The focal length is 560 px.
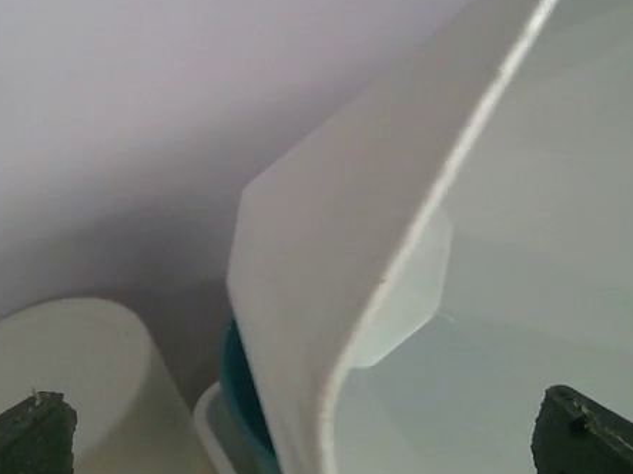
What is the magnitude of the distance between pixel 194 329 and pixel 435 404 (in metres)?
0.399

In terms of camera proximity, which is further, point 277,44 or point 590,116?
point 277,44

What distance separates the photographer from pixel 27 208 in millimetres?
481

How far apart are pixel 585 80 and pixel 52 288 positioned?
0.486 meters

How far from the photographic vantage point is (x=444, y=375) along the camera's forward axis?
1.133ft

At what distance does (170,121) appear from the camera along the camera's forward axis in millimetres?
532

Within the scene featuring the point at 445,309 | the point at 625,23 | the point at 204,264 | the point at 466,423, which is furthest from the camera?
the point at 204,264

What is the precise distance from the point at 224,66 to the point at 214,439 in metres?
0.353

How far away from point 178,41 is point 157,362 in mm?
285

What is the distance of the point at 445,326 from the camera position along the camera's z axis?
0.369 m

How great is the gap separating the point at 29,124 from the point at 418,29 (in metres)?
0.460

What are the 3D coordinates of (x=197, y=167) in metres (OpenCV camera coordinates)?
(-0.123, -0.072, 0.572)

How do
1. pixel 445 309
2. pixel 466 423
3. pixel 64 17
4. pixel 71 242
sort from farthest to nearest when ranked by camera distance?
1. pixel 71 242
2. pixel 64 17
3. pixel 445 309
4. pixel 466 423

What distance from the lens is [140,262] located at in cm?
57.9

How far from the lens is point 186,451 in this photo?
49.2 centimetres

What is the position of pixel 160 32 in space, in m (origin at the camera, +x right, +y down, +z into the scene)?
(-0.138, -0.182, 0.486)

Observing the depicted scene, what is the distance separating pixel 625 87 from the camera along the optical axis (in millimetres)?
218

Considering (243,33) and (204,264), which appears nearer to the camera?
(243,33)

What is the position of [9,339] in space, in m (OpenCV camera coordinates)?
(-0.266, 0.089, 0.475)

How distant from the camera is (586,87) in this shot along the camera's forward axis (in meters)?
0.229

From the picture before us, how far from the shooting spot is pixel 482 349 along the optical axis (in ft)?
1.128

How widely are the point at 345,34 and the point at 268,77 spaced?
0.108 meters

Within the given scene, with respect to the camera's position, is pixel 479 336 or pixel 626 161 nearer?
pixel 626 161
